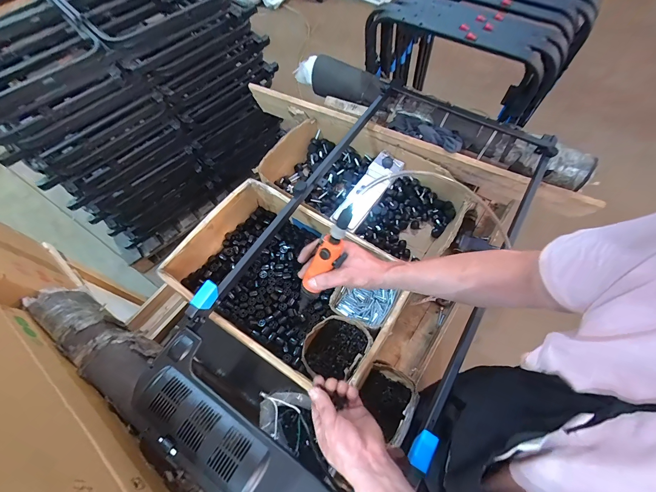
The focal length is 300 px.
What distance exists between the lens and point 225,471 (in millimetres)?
471

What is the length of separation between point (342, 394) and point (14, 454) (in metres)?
0.427

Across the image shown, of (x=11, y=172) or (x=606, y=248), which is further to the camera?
(x=11, y=172)

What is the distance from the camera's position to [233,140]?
65.97 inches

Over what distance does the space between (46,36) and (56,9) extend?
132 millimetres

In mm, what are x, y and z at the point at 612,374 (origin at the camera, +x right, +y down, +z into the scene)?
(237, 107, 247)

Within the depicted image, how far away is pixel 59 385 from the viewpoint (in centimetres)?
53.0

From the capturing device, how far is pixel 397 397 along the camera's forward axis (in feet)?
2.374

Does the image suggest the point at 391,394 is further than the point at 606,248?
Yes

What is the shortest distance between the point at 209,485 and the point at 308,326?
1.238 ft

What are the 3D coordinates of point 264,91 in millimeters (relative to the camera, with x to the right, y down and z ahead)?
(-216, -520, 1001)

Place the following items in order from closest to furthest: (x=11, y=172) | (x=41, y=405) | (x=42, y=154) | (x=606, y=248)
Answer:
(x=606, y=248) < (x=41, y=405) < (x=42, y=154) < (x=11, y=172)

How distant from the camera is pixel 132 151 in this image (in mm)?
1227

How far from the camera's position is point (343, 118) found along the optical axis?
0.926 metres

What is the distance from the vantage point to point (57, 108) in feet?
3.224

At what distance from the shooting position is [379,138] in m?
0.911

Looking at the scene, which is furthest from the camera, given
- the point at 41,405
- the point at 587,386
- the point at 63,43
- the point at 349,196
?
the point at 63,43

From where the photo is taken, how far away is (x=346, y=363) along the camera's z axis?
0.711 m

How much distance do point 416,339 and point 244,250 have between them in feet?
1.770

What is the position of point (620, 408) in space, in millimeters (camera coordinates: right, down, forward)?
(226, 126, 229)

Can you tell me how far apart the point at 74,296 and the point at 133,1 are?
1.659 m

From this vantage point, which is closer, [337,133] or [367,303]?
[367,303]

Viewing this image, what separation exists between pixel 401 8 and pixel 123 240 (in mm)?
1584
